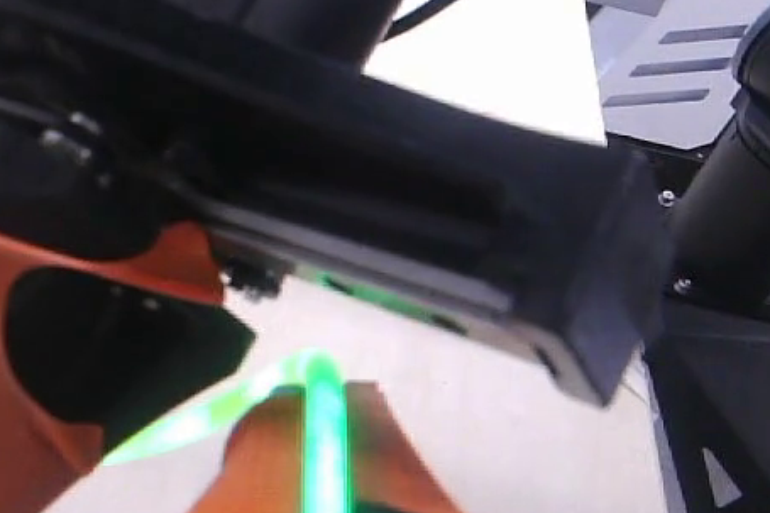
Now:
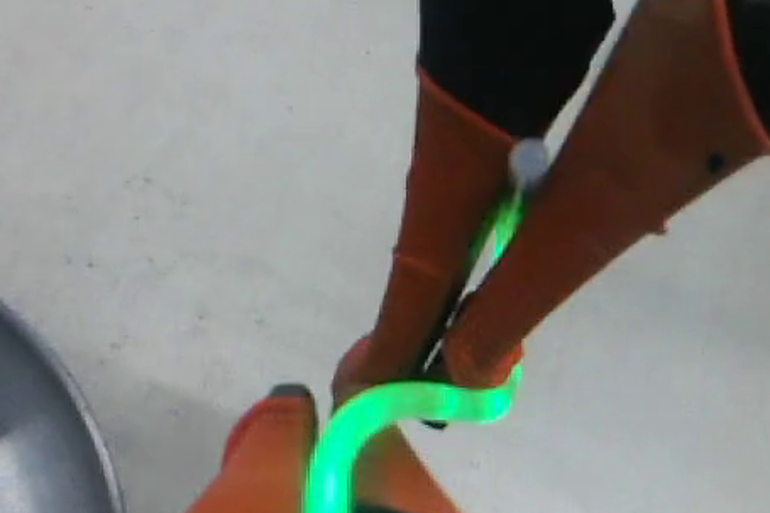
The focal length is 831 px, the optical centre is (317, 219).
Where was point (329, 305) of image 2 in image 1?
out of view
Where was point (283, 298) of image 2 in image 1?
out of view
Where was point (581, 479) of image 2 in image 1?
out of view
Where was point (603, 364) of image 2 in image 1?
out of view
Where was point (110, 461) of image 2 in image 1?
out of view
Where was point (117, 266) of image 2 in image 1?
out of view
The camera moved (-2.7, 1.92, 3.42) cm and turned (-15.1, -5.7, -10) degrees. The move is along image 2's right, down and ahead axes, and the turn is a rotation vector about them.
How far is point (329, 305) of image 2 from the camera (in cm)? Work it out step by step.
Match in image 1: out of view, so can't triangulate
Estimated depth: about 30.2 cm
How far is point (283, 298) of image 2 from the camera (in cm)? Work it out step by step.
Match in image 1: out of view, so can't triangulate
Estimated depth: about 30.0 cm
